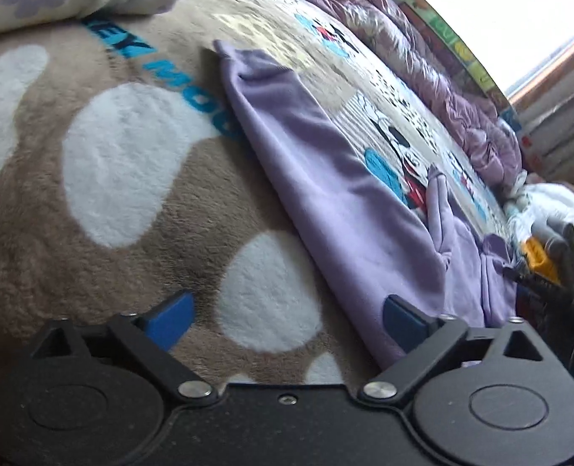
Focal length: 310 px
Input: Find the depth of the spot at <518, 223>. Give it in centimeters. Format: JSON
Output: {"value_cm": 110.3}
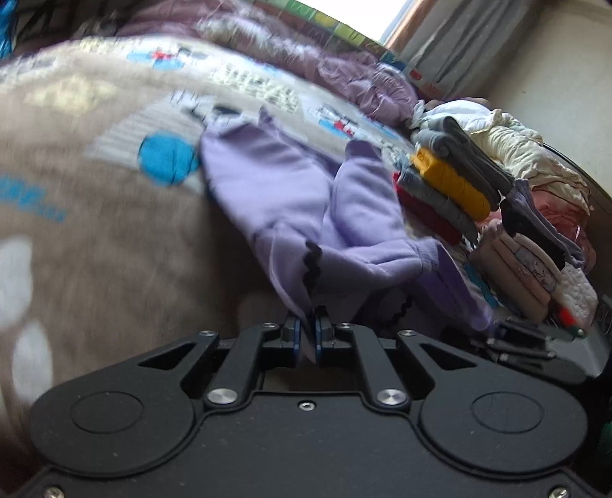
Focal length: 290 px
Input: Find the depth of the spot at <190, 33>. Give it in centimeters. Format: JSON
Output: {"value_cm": 96.3}
